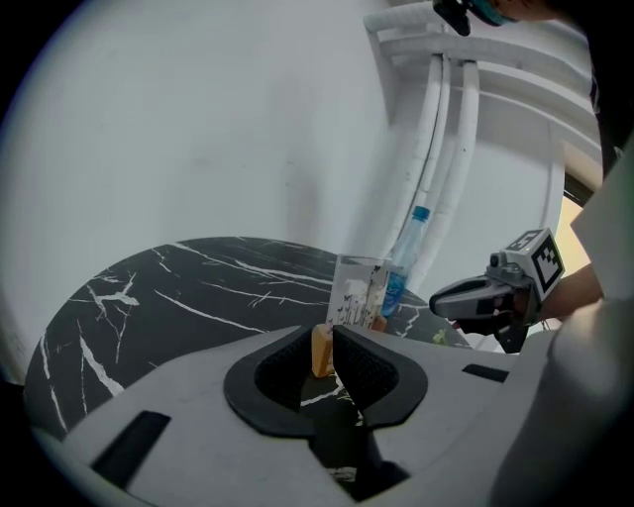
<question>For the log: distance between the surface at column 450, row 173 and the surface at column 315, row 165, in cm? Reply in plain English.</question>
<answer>The surface at column 315, row 165 lies at a distance from the surface at column 450, row 173 of about 56.9 cm.</answer>
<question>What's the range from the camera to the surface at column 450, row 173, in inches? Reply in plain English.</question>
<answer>The camera sees the surface at column 450, row 173 at a depth of 18.2 in.</answer>
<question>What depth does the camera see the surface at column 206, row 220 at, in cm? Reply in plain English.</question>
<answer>The surface at column 206, row 220 appears at a camera distance of 37.3 cm.</answer>
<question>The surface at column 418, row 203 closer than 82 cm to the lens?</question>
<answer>Yep.</answer>
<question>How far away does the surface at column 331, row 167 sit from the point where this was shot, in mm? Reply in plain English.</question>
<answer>The estimated depth of the surface at column 331, row 167 from the camera is 617 mm.</answer>
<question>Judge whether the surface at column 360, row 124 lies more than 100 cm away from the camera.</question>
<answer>Nope.</answer>
